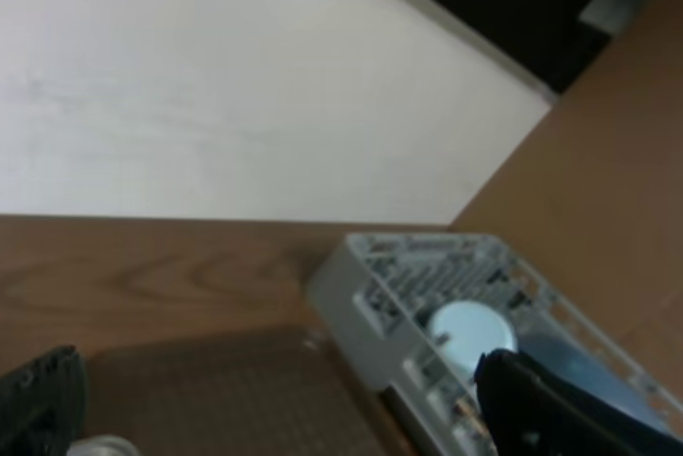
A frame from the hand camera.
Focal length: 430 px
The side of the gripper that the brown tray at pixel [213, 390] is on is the left.
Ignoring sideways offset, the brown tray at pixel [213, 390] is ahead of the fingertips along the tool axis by 21.9 centimeters.
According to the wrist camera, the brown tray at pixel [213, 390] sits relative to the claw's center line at 25.1 centimeters down.
